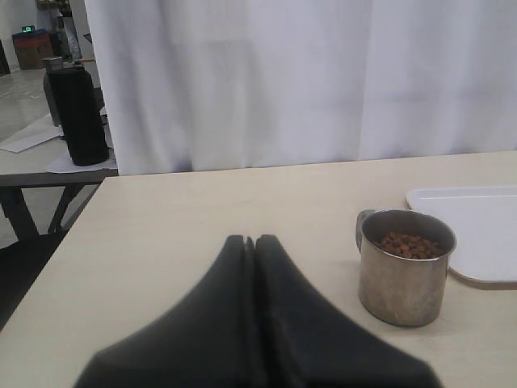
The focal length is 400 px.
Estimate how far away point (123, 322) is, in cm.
39.4
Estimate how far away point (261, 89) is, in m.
0.637
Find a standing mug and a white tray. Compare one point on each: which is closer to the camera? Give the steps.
Standing mug: pixel (404, 271), depth ≈ 33.6 cm
White tray: pixel (485, 234), depth ≈ 48.6 cm
Compare the depths: 33.6 < 48.6
Closer to the camera: standing mug
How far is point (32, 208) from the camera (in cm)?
109.9
